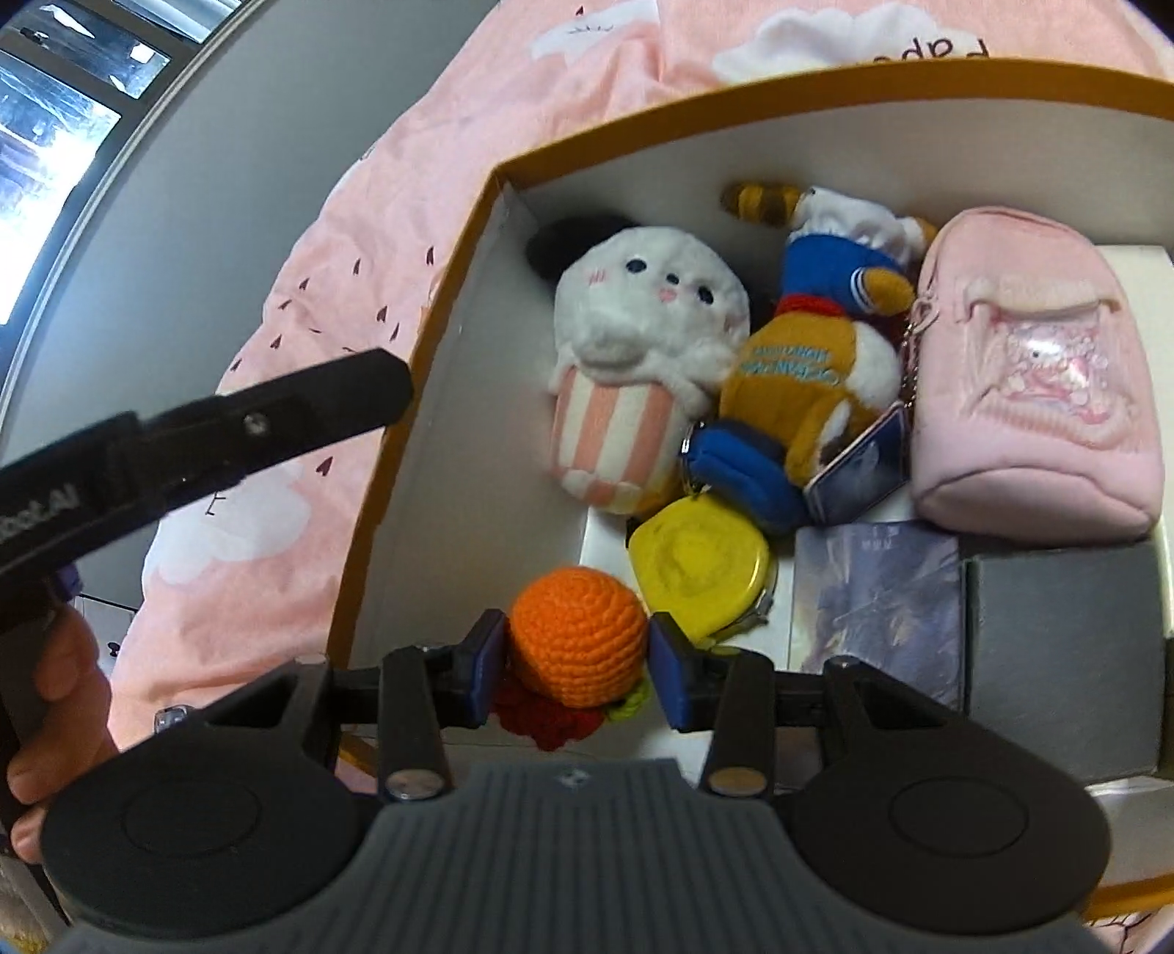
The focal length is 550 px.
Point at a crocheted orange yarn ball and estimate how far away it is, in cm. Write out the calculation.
Position in the image: (577, 624)
Opposite edges: (578, 566), (578, 708)
Size in pixels = 708 - 566 = 142 px
True size ≈ 3.3 cm
Distance from the camera = focal length * true size / size in pixels = 550 * 3.3 / 142 = 12.8 cm
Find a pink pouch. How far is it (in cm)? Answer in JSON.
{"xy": [1037, 442], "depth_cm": 10.9}
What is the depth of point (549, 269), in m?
0.209
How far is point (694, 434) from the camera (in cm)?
19.5
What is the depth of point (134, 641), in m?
0.268
